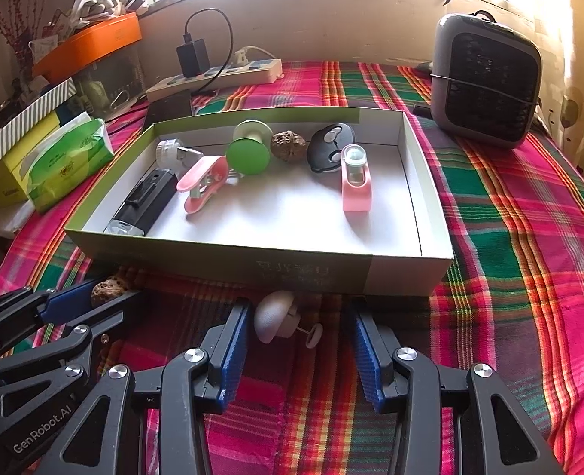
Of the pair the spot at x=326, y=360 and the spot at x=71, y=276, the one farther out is the spot at x=71, y=276.
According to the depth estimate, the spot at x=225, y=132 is 22.6 cm from the camera.
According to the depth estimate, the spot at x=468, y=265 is 13.1 cm from the camera.
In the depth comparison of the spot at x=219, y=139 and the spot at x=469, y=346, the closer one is the spot at x=469, y=346.
